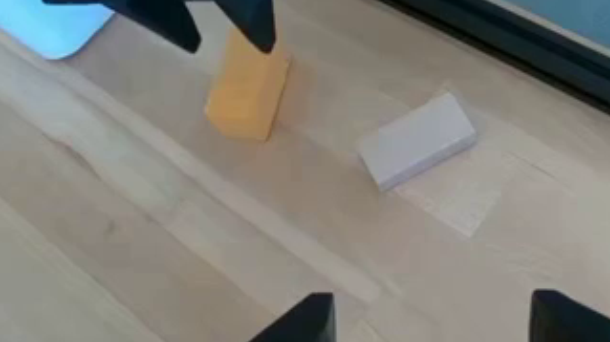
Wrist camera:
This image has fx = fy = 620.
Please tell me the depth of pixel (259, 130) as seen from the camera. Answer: Estimated at 37.1cm.
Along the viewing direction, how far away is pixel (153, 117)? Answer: Pixel (153, 117) sits about 41.2cm away.
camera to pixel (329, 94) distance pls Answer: 38.1cm from the camera.
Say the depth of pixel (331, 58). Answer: That's 39.1cm.
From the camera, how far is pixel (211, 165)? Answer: Its depth is about 38.4cm.
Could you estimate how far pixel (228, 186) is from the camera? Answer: Maybe 37.5cm.
